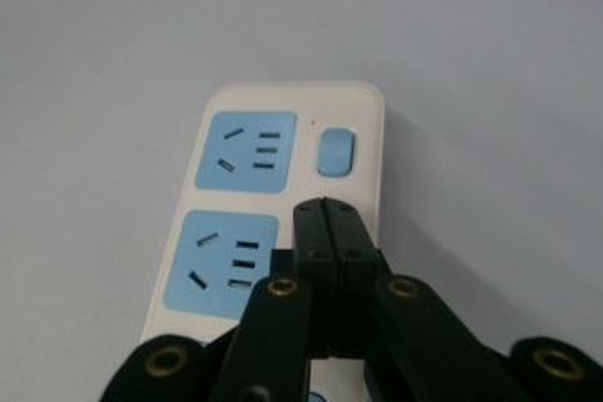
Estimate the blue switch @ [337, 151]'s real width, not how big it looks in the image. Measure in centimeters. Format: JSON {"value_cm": 1.2}
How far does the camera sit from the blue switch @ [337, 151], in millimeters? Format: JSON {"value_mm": 125}
